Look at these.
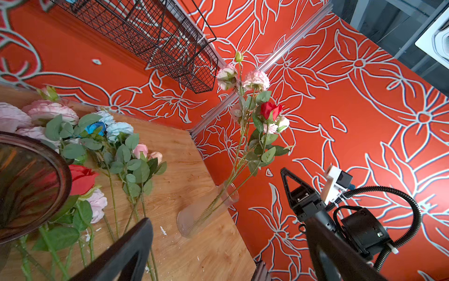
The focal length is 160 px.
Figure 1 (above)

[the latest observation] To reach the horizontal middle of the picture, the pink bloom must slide right.
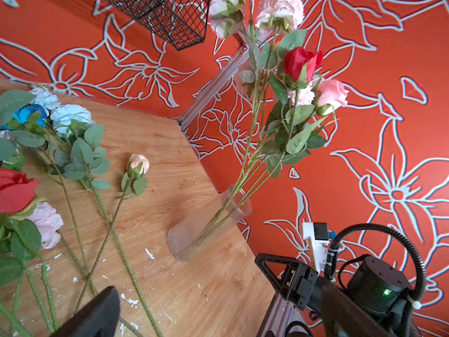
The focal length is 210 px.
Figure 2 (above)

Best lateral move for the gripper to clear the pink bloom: left.
